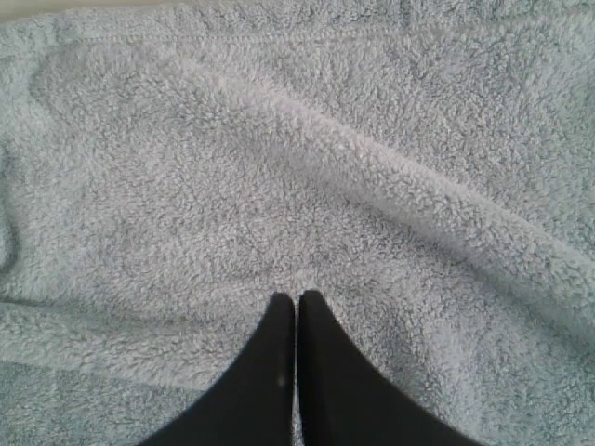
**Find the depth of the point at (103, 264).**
22.8 cm.

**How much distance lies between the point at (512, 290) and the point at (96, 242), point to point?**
20.1 cm.

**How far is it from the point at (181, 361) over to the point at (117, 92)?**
13.7 cm.

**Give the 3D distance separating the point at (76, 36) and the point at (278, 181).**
12.7 cm.

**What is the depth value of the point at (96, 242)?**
22.9 cm.

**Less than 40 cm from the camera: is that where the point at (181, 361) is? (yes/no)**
Yes.

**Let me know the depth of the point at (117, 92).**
23.1 cm.

